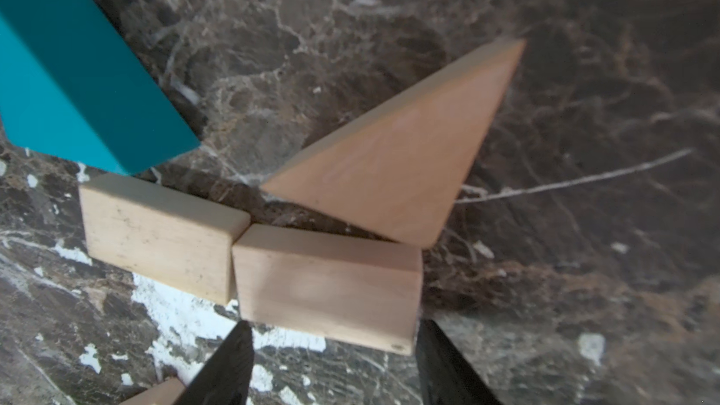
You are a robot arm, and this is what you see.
Across and up/down, how far is the teal block at pixel 85,108 from where the TCP is pointing? Use a full sentence.
For the TCP to aim directly at the teal block at pixel 85,108, the required in-plane correction is 6.4 centimetres to the left and 6.8 centimetres up.

What left-right and up-down translation of the end effector aligns it with the tan triangle at pixel 381,175, leaving depth alone? Use a full sentence.
The lateral and vertical move bringing the gripper in line with the tan triangle at pixel 381,175 is 0.9 centimetres to the right and 6.0 centimetres up.

How far must the arm move sideways so the gripper is aligned with the tan block at pixel 160,233? Use a full sentence.
Lining my fingers up with the tan block at pixel 160,233 takes a sideways move of 6.0 centimetres to the left.

To have my jaws aim straight at the tan block at pixel 160,233, which way in my camera view: up or down? Use a full sentence.
From the wrist cam's viewpoint, getting the tool on the tan block at pixel 160,233 means going up.

if the hand moves 2 centimetres straight ahead, does it still fall short of the teal block at pixel 85,108
Write 1 for yes and 0 for no.
0

